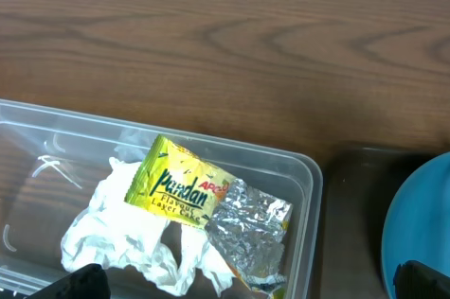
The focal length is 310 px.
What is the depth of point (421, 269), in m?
0.085
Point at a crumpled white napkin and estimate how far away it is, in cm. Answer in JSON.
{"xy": [124, 236], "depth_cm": 25.5}
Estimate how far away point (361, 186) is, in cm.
30.9
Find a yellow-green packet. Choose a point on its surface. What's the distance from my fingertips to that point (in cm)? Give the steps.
Where the fingertips would meet: at (246, 279), depth ≈ 9.5 cm
Yellow-green packet: at (181, 184), depth ≈ 24.1 cm
Forward = object depth − fingertip depth = 24.1 − 9.5 = 14.6 cm
Right of the fingertips ≈ -5.3 cm
Down from the fingertips ≈ -2.2 cm
Total distance = √(forward² + right² + down²) = √(14.6² + (-5.3)² + (-2.2)²) = 15.7 cm
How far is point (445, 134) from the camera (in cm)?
32.7
